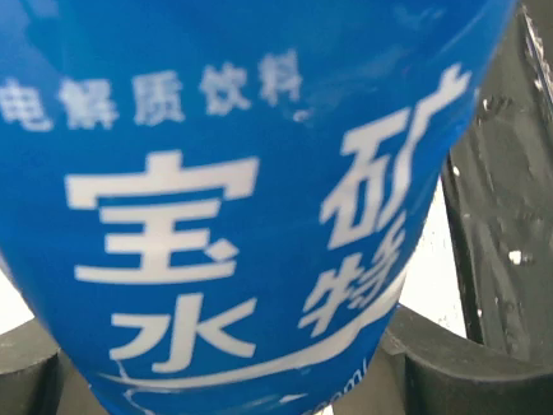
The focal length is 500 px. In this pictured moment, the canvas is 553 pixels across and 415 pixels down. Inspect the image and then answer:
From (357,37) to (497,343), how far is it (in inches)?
8.72

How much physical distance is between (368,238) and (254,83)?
2.6cm

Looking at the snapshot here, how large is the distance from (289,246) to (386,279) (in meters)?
0.020

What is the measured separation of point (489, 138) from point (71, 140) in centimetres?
27.4

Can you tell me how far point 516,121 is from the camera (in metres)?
0.285

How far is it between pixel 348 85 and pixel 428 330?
64mm

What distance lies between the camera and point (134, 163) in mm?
46

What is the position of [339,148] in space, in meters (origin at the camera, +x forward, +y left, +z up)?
(0.051, -0.006, 0.006)

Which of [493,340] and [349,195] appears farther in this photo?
[493,340]

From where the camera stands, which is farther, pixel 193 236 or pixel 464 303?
pixel 464 303

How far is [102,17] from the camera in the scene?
0.125ft

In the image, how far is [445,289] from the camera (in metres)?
0.237

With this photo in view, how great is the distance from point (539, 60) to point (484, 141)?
7.0cm

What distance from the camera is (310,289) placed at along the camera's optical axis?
0.202 feet

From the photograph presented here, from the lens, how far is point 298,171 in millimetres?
51

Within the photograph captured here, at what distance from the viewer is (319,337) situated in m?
0.069

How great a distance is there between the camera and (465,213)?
260mm

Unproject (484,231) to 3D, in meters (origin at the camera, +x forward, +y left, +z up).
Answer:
(0.256, -0.104, -0.012)

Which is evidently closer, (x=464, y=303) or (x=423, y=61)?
(x=423, y=61)

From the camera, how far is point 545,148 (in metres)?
0.277

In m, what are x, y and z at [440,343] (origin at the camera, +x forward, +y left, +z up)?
(0.089, -0.028, -0.024)
